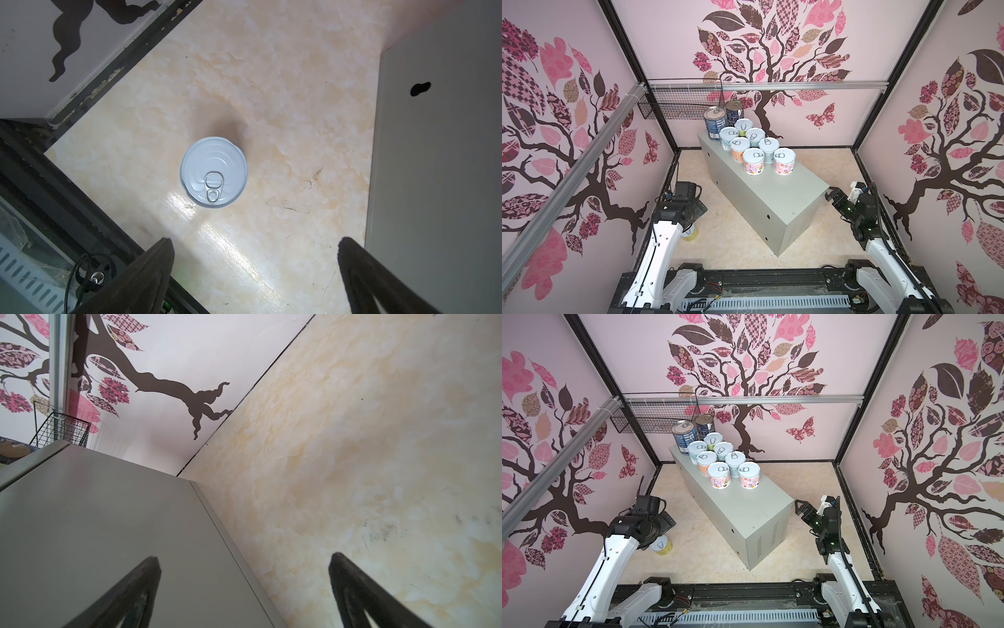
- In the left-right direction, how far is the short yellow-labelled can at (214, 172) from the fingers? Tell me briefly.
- Estimate: 42 millimeters left.
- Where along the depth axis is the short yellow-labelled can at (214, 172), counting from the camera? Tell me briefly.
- Looks like 195 millimeters.
